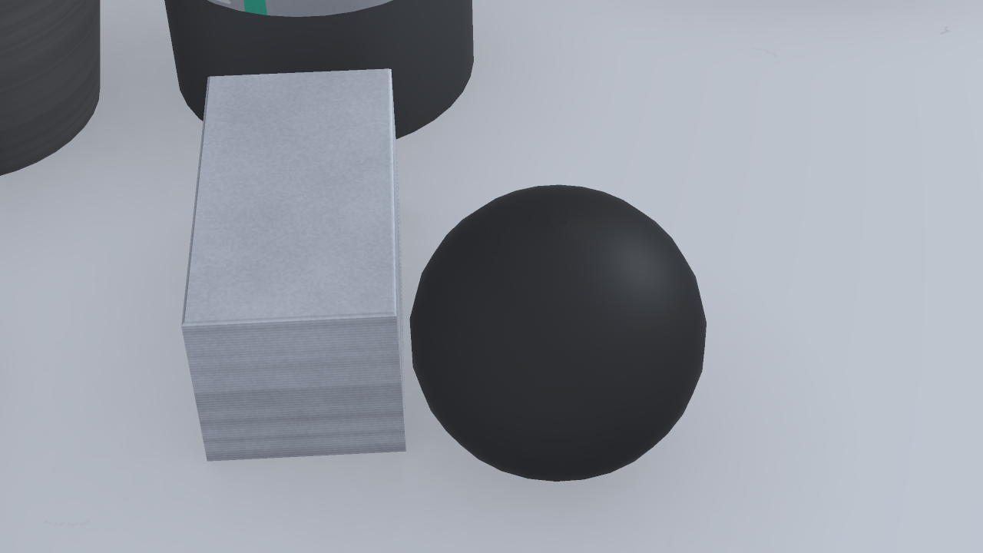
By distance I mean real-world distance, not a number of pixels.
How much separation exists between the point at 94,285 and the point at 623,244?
0.134 m

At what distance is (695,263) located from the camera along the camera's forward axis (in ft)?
1.277

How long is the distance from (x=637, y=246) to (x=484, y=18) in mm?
160

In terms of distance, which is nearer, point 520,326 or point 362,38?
point 520,326

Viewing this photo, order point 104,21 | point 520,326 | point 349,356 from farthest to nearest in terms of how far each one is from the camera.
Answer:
1. point 104,21
2. point 349,356
3. point 520,326

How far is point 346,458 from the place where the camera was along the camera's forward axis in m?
0.349

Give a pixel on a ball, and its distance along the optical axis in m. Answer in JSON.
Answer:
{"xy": [557, 333], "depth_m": 0.305}

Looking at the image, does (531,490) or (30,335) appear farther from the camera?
(30,335)

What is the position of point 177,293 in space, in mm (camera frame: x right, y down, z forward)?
(-69, 4, 384)

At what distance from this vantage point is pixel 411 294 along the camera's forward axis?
38.3cm

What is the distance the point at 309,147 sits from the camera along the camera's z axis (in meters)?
0.359

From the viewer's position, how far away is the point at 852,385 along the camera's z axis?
361mm

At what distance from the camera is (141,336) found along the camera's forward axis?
375 millimetres

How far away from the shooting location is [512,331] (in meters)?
0.307

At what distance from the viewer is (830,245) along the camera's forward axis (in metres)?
0.393

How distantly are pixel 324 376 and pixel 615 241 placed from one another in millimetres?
63

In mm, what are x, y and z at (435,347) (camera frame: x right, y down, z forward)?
(-10, 13, 317)
